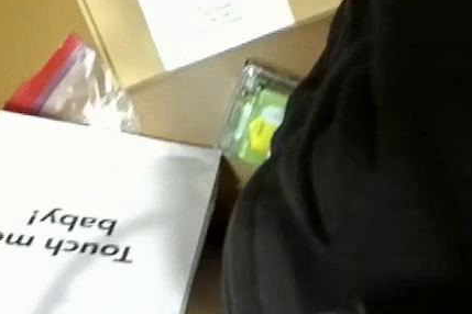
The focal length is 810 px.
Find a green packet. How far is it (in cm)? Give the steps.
Position in the image: (266, 87)
Opposite edges: (236, 161), (272, 69)
Span in the image = sqrt((272 - 236)^2 + (161 - 69)^2) = 99 px
Physical span ≈ 9.5 cm
Depth = focal length * physical span / span in the image = 810 * 9.5 / 99 = 77.7 cm
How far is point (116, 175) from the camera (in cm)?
76.3
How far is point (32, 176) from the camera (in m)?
0.750
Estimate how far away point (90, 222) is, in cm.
71.3
